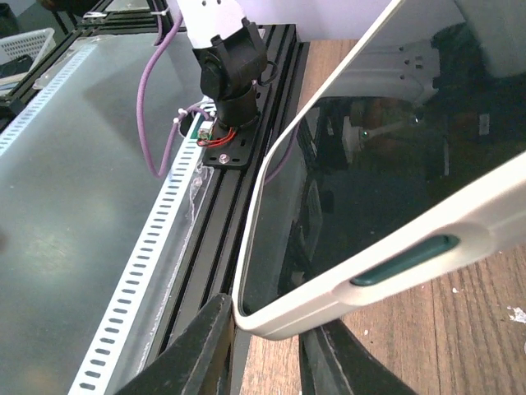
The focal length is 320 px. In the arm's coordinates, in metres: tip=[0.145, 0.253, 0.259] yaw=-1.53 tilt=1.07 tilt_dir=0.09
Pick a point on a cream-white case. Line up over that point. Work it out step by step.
Cream-white case: pixel (329, 292)
Spot straight below the gripper: (266, 313)
Gap right in the image ~ 0.015 m
Gap up in the image ~ -0.009 m, ignoring height (the point only appears above the landing spot because of the viewpoint)
Image right, in the arm's axes = (cos(yaw), sin(yaw)) = (cos(-1.53), sin(-1.53)) = (0.041, -0.999)
Image up, in the arm's axes = (-sin(yaw), cos(yaw)) = (0.999, 0.041)
Move = gap right * image right + gap up * image up = 0.015 * (0.041, -0.999) + (-0.009) * (0.999, 0.041) = (-0.008, -0.015) m
New position = tip + move = (0.145, 0.253) + (-0.008, -0.015) = (0.137, 0.238) m
Length of the move = sqrt((-0.008)**2 + (-0.015)**2) = 0.017 m
Lined up to begin with (within 0.02 m)? 0.017 < 0.02, so yes
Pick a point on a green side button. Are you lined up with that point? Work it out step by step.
Green side button: pixel (403, 259)
Spot straight below the gripper: (266, 313)
Gap right in the image ~ 0.026 m
Gap up in the image ~ -0.007 m, ignoring height (the point only appears above the landing spot because of the viewpoint)
Image right, in the arm's axes = (cos(yaw), sin(yaw)) = (cos(-1.53), sin(-1.53)) = (0.041, -0.999)
Image up, in the arm's axes = (-sin(yaw), cos(yaw)) = (0.999, 0.041)
Move = gap right * image right + gap up * image up = 0.026 * (0.041, -0.999) + (-0.007) * (0.999, 0.041) = (-0.006, -0.026) m
New position = tip + move = (0.145, 0.253) + (-0.006, -0.026) = (0.139, 0.227) m
Length of the move = sqrt((-0.006)**2 + (-0.026)**2) = 0.027 m
Lined up (within 0.02 m)? 0.027 >= 0.02, so no
